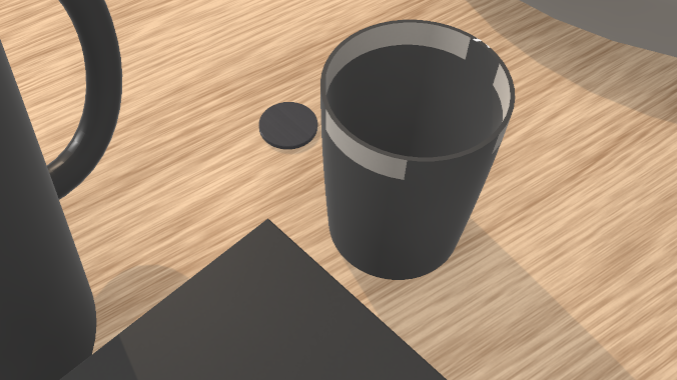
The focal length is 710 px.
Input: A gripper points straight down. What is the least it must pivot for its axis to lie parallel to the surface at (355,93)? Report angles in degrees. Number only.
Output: 2
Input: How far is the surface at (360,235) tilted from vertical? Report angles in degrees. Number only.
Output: 3
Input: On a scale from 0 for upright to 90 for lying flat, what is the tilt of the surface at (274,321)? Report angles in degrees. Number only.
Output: 90
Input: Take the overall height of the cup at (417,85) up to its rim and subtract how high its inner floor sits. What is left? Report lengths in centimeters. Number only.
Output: 6
